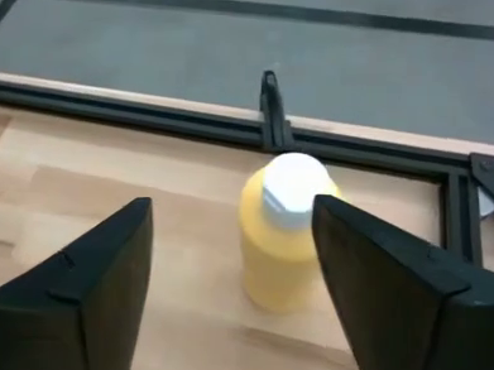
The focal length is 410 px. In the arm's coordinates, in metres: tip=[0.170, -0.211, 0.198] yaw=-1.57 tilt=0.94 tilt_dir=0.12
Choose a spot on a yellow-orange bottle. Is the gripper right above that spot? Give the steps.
Yellow-orange bottle: pixel (287, 234)
Going straight down, the gripper lands at: (265, 341)
Error right in the picture ~ 0.015 m
Error up in the picture ~ 0.024 m
Picture right, in the arm's axes = (cos(yaw), sin(yaw)) = (cos(-1.57), sin(-1.57)) = (0.001, -1.000)
Picture up, in the arm's axes = (-sin(yaw), cos(yaw)) = (1.000, 0.001)
Move = error right * picture right + error up * picture up = 0.015 * (0.001, -1.000) + 0.024 * (1.000, 0.001) = (0.024, -0.015) m
Target = tip + move = (0.170, -0.211) + (0.024, -0.015) = (0.194, -0.226) m
Length of the move = sqrt(0.024**2 + (-0.015)**2) = 0.028 m
Lined up (within 0.02 m)? 0.028 >= 0.02, so no
